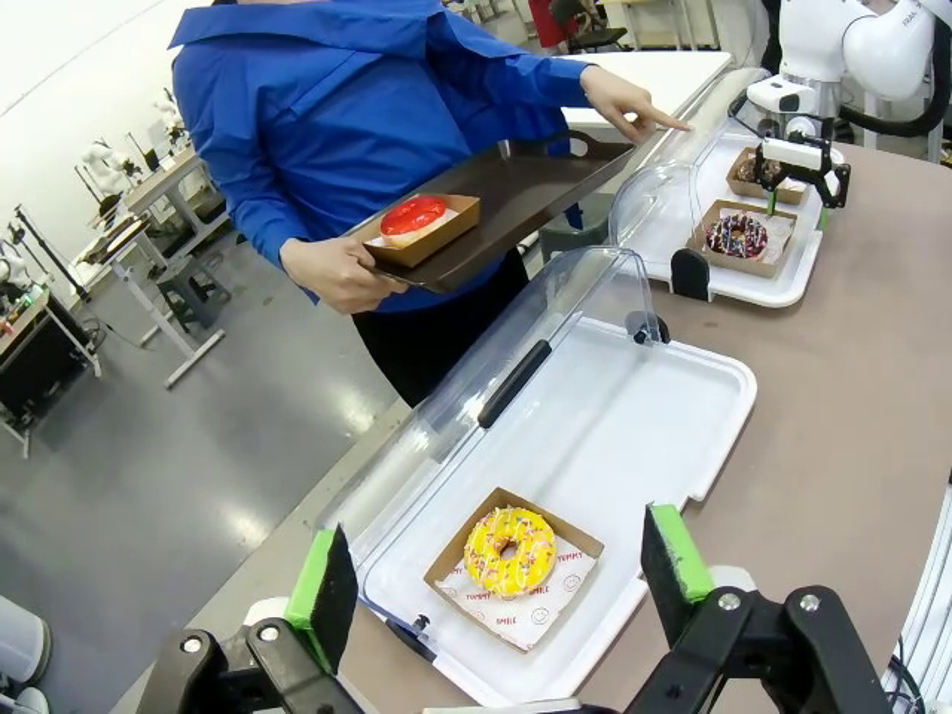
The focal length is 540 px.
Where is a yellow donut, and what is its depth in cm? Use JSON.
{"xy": [507, 527], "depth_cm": 53.1}
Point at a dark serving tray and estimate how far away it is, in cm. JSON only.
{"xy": [524, 186], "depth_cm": 69.4}
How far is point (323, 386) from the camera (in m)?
2.38
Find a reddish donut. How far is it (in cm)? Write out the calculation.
Position in the image: (414, 214)
Opposite edges: (380, 231), (442, 201)
Apparent span = √((442 − 380)² + (231 − 201)²) = 69 px
Actual span ≈ 8.5 cm
Depth = focal length × actual span / apparent span = 540 × 8.5 / 69 = 66.5 cm
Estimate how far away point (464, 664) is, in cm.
46.2
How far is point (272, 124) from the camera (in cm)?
66.4
